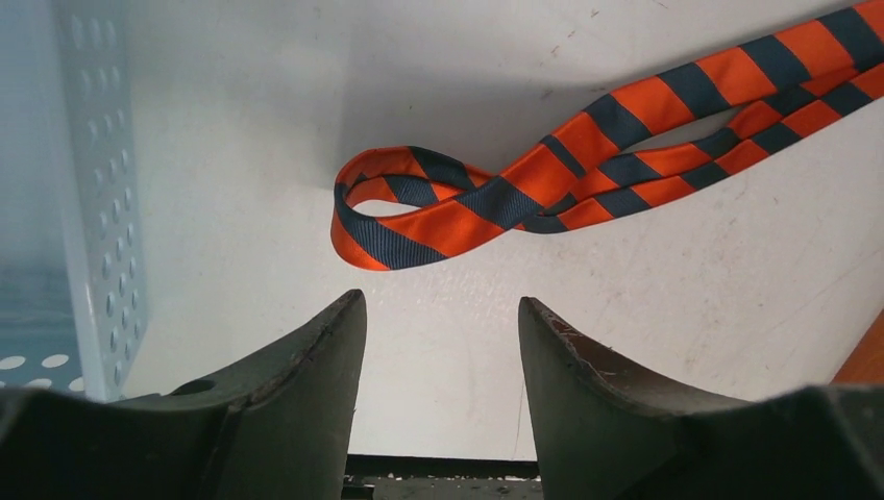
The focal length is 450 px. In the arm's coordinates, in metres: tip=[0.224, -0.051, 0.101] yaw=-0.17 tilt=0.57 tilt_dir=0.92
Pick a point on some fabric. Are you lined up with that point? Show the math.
Fabric: pixel (802, 75)
Going straight down, the gripper lands at: (412, 261)
Error right in the image ≈ 0.252 m
Error up in the image ≈ 0.071 m
Image right, in the arm's axes = (cos(yaw), sin(yaw)) = (cos(-0.17), sin(-0.17)) = (0.986, -0.169)
Image up, in the arm's axes = (-sin(yaw), cos(yaw)) = (0.169, 0.986)
Move = error right × image right + error up × image up = 0.252 × (0.986, -0.169) + 0.071 × (0.169, 0.986) = (0.260, 0.027) m
Target = tip + move = (0.224, -0.051) + (0.260, 0.027) = (0.484, -0.024) m
Length of the move = √(0.260² + 0.027²) = 0.261 m
Lined up (within 0.02 m)? 0.261 ≥ 0.02, so no
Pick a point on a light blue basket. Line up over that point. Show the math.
Light blue basket: pixel (72, 271)
Going straight down, the gripper lands at: (412, 261)
Error right in the image ≈ -0.104 m
Error up in the image ≈ 0.021 m (measured parallel to the ground, though from here the point appears below the landing spot)
Image right, in the arm's axes = (cos(yaw), sin(yaw)) = (cos(-0.17), sin(-0.17)) = (0.986, -0.169)
Image up, in the arm's axes = (-sin(yaw), cos(yaw)) = (0.169, 0.986)
Move = error right × image right + error up × image up = -0.104 × (0.986, -0.169) + 0.021 × (0.169, 0.986) = (-0.099, 0.038) m
Target = tip + move = (0.224, -0.051) + (-0.099, 0.038) = (0.125, -0.013) m
Length of the move = √((-0.099)² + 0.038²) = 0.106 m
Lined up before moving (within 0.02 m)? 0.106 ≥ 0.02, so no
